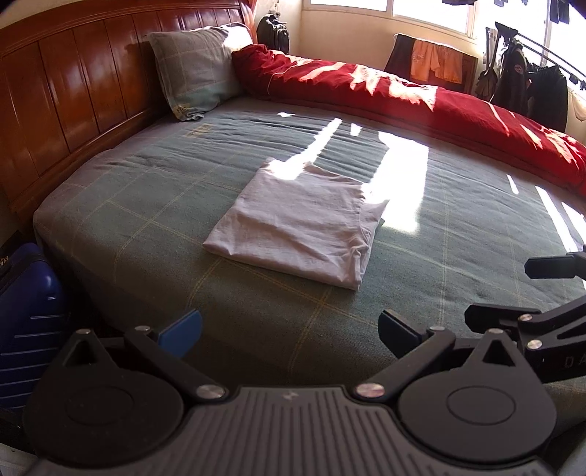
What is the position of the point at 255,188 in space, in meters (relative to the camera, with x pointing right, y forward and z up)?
(-0.061, 0.472, 0.103)

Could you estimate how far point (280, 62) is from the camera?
1.034m

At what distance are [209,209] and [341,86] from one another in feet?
2.459

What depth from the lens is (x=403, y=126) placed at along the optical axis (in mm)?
847

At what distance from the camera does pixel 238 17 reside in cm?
107.4

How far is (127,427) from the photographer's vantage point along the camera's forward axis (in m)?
0.042

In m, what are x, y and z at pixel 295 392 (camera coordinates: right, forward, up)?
(0.001, 0.060, -0.035)

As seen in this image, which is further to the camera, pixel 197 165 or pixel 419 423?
pixel 197 165

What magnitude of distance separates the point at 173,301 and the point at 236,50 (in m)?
1.115

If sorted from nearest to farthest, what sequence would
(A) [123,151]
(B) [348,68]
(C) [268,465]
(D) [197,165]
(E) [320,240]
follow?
(C) [268,465]
(E) [320,240]
(D) [197,165]
(A) [123,151]
(B) [348,68]

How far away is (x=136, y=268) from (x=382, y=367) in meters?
0.375

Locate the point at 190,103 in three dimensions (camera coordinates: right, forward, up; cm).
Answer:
(-35.7, 84.8, 52.0)

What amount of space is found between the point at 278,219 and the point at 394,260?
18.7 cm

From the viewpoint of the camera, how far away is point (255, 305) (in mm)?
340

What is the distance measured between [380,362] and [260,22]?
1.991m

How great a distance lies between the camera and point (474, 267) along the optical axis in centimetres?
38.4

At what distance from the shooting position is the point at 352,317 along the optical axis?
0.327 metres

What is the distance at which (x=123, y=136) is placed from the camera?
0.760 m

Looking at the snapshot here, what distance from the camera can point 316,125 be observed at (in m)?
0.795

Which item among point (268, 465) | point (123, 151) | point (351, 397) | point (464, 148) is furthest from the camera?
point (464, 148)

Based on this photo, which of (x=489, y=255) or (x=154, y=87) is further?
(x=154, y=87)

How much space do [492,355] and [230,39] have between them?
4.361 ft

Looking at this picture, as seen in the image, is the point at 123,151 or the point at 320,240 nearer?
the point at 320,240
